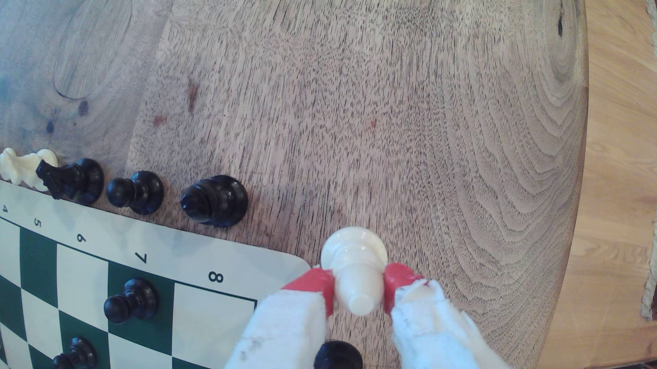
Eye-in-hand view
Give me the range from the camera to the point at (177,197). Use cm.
About 16.8 cm from the camera.
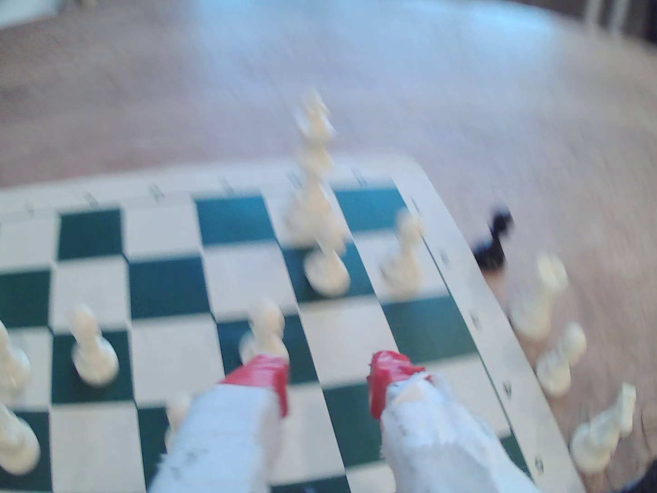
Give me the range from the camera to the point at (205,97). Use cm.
About 31.0 cm from the camera.
